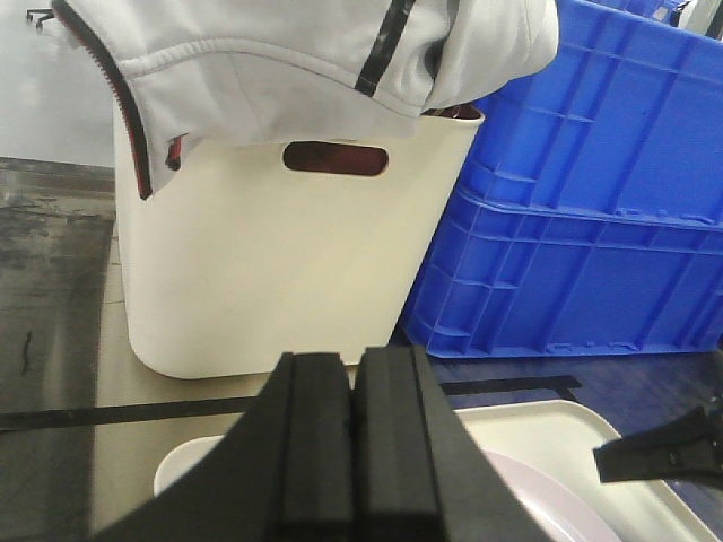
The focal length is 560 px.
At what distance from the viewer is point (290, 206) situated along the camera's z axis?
0.37 m

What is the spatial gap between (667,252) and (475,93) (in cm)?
36.6

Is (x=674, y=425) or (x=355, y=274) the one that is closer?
(x=674, y=425)

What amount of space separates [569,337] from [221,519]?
1.890ft

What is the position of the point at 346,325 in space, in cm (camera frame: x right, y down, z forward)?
(-0.3, 6.3, 45.3)

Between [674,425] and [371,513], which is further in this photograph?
[674,425]

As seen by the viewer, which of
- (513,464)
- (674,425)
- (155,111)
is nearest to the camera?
(155,111)

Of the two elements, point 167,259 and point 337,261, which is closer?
point 167,259

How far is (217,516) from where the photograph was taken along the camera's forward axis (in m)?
0.07

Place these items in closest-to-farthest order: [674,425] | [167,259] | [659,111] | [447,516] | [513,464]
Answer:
1. [447,516]
2. [674,425]
3. [167,259]
4. [513,464]
5. [659,111]

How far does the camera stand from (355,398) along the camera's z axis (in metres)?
0.10

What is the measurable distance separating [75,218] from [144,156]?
1.408 ft

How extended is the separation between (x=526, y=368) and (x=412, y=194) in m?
0.25

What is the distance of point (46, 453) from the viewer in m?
0.35

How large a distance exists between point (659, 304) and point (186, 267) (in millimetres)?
502

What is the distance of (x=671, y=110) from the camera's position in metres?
0.46

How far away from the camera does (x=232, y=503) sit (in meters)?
0.07

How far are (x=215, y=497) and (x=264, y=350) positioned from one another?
0.37 m

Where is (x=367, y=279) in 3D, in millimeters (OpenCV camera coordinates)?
(14, 24, 433)

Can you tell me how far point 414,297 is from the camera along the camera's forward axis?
0.53 meters

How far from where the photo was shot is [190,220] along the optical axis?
350 millimetres

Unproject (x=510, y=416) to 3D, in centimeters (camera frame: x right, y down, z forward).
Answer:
(13.7, 14.3, 47.7)

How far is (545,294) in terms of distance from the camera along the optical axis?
535 mm
